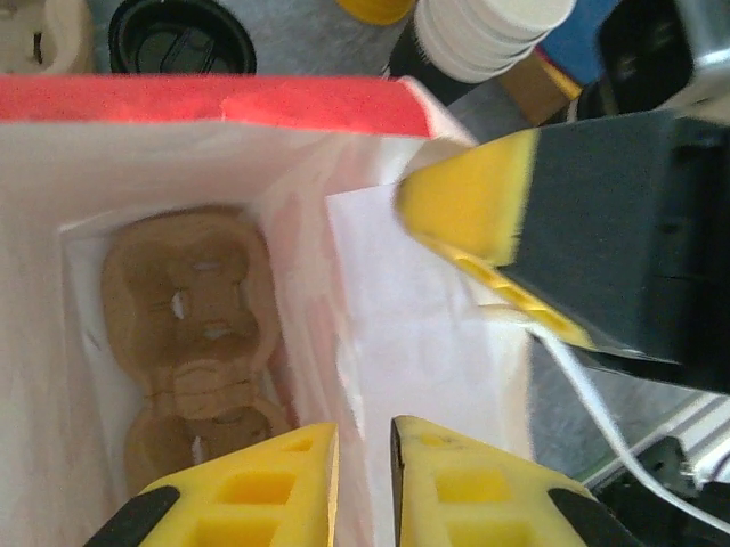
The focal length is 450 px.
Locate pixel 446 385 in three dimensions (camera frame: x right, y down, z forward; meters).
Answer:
(0.025, 0.032, 0.127)

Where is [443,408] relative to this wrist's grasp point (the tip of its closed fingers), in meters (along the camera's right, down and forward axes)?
(0.023, 0.003, 0.034)

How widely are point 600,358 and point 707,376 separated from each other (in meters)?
0.030

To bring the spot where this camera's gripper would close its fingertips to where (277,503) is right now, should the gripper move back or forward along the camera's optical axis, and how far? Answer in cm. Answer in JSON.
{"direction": "back", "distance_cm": 2.2}

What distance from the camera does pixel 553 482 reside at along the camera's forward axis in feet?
0.208

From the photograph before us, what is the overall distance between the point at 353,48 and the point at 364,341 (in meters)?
0.364

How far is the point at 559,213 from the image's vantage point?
105 millimetres

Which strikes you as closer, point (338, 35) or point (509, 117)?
point (338, 35)

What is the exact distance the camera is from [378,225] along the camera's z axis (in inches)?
5.02

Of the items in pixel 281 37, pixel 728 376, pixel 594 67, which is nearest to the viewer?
pixel 728 376

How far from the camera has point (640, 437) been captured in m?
0.481

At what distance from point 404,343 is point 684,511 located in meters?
0.400

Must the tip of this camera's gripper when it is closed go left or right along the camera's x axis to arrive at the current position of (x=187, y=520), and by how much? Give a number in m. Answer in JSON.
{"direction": "left", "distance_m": 0.023}

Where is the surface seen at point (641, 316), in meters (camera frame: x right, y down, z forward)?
(0.065, 0.010, 0.102)

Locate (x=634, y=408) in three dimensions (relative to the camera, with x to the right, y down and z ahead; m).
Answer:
(0.300, 0.146, 0.484)

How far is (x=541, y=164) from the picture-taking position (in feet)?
0.348

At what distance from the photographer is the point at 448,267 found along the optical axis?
0.127m

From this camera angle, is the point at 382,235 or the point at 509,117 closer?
the point at 382,235

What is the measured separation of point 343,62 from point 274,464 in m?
0.403

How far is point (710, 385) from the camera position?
10.0 cm

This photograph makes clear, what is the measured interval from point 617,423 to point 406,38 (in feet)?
1.428

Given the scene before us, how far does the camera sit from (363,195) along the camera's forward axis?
0.417 ft

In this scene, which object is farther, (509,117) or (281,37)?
(509,117)

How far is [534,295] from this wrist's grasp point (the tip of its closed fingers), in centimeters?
5.1

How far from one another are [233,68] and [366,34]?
0.162 metres

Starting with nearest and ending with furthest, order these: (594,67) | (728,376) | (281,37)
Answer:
1. (728,376)
2. (281,37)
3. (594,67)

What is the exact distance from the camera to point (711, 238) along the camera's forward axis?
10.9cm
